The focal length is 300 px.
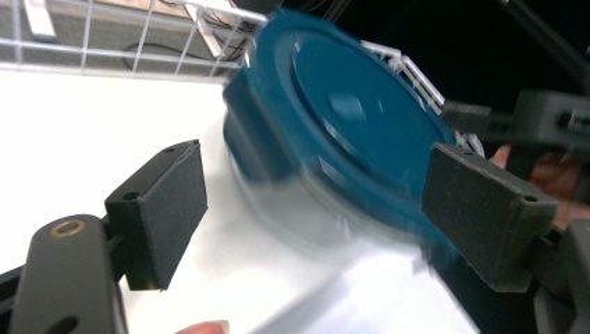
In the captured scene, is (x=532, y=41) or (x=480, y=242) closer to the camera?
(x=480, y=242)

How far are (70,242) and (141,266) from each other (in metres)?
0.019

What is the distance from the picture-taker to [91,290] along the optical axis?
2.06 inches

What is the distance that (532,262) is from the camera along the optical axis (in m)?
0.073

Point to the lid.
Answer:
(348,131)

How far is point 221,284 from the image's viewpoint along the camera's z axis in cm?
32.6

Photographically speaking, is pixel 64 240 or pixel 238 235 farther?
pixel 238 235

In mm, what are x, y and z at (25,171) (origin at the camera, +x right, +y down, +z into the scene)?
(-255, 4, 283)

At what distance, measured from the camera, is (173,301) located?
29.1 centimetres

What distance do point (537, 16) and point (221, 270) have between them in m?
1.019

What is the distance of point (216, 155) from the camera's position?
1.390ft

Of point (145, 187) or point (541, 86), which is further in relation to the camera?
point (541, 86)

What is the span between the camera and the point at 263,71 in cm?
12.5

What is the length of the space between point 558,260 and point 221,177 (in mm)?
374

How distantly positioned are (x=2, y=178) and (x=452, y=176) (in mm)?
359

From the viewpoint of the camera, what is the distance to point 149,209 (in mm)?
73

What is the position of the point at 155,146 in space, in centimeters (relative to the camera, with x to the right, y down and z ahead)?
(-17.5, -2.6, 37.6)

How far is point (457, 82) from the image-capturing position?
3.179ft
